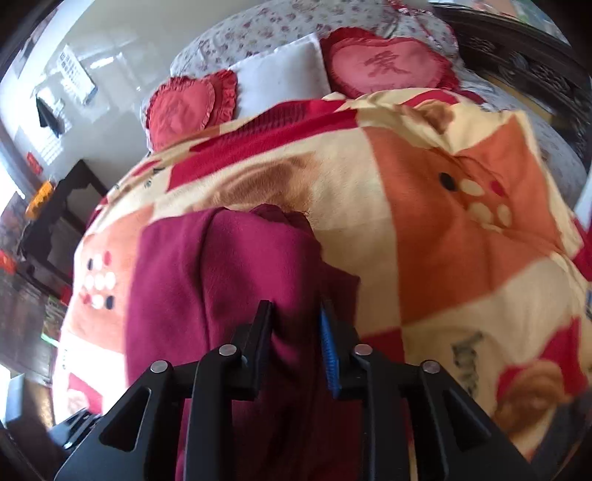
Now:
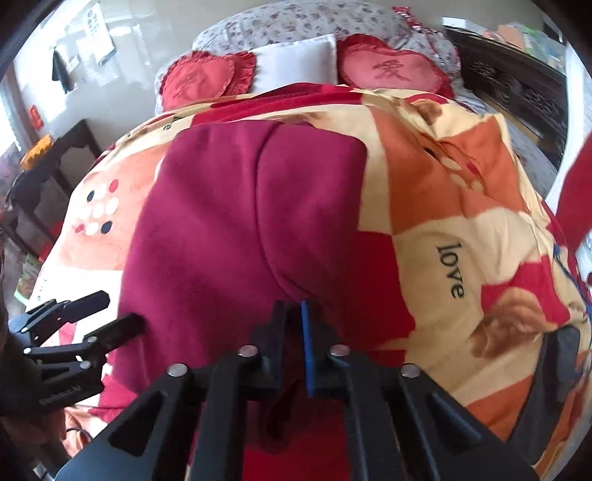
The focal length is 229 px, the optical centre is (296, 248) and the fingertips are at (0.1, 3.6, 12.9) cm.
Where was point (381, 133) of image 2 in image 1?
[383, 174]
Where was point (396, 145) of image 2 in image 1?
[403, 193]
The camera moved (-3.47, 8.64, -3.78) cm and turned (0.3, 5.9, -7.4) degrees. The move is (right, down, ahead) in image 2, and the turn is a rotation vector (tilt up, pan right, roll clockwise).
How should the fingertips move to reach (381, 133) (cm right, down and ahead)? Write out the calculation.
Match in image 1: (383, 174)
Lens distortion: too large to triangulate
Depth ≈ 24.2 cm
Right of the camera ≈ 10.4 cm
Down from the camera ≈ -14.2 cm
From the fingertips = (right, down, depth) - fingertips = (10.4, -14.2, 24.2) - (0.1, 3.6, 12.9) = (10.3, -17.8, 11.3) cm
Between the fingers? no
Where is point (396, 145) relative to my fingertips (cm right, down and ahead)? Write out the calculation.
Match in image 1: (403, 193)
Lens distortion: too large to triangulate
Depth ≈ 23.1 cm
Right of the camera ≈ 11.8 cm
Down from the camera ≈ -12.1 cm
From the fingertips = (right, down, depth) - fingertips = (11.8, -12.1, 23.1) - (0.1, 3.6, 12.9) = (11.7, -15.7, 10.2) cm
Between the fingers? no
